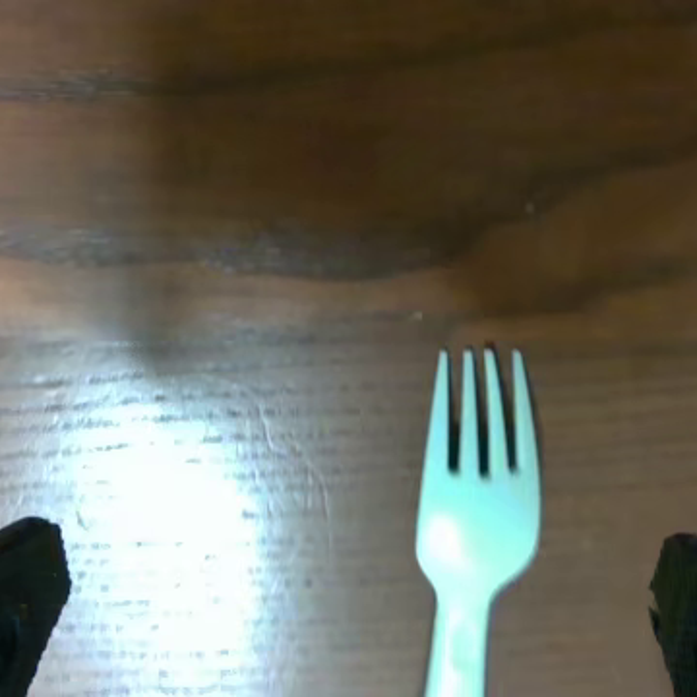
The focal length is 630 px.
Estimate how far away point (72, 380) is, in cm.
12.8
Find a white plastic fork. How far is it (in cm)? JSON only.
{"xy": [479, 521], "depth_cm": 13.3}
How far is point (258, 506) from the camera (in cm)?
13.9
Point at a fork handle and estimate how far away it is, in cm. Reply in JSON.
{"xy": [461, 622], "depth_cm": 14.6}
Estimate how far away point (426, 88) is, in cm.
11.6
